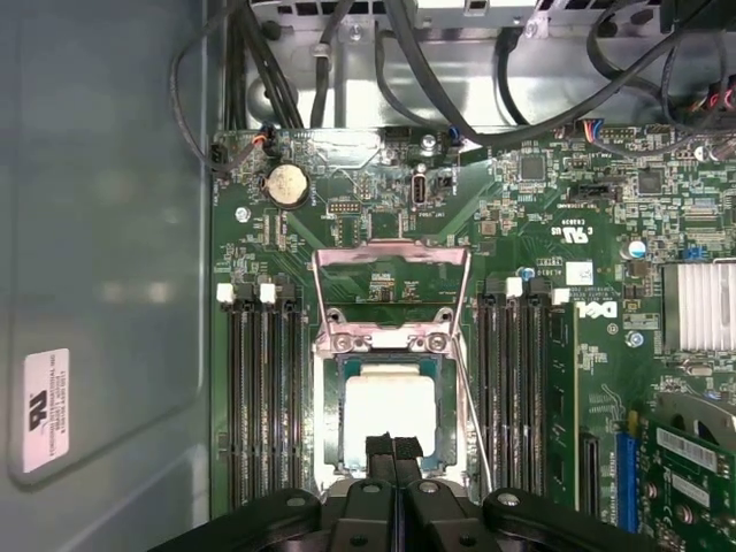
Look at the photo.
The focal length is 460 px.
Prompt: what depth is the cpu at (391, 412) at
Response: Somewhere near 22.1 centimeters.

Prompt: what depth is the green board at (346, 196) at
Response: Somewhere near 23.3 centimeters.

Prompt: what depth is the spot at (665, 208) at
Response: Somewhere near 22.7 centimeters.

Prompt: what depth is the spot at (683, 145) at
Response: Somewhere near 22.8 centimeters.

